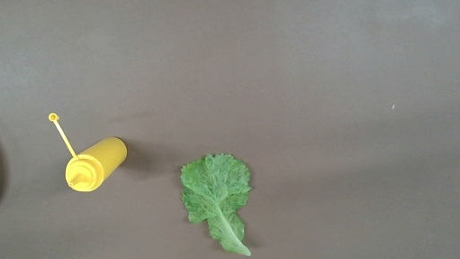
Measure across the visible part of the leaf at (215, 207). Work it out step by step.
Real size ≈ 13.9 cm
Edges: (215, 154), (215, 240)
Size in pixels = 240 - 154 = 86 px
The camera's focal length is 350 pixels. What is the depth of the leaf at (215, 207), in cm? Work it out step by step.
Depth = focal length × real size / size in pixels = 350 × 13.9 / 86 = 56.6 cm
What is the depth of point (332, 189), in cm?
57.1
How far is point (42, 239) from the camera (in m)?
0.591
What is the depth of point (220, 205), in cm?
55.6
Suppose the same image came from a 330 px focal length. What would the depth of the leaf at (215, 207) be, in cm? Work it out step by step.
Depth = focal length × real size / size in pixels = 330 × 13.9 / 86 = 53.3 cm
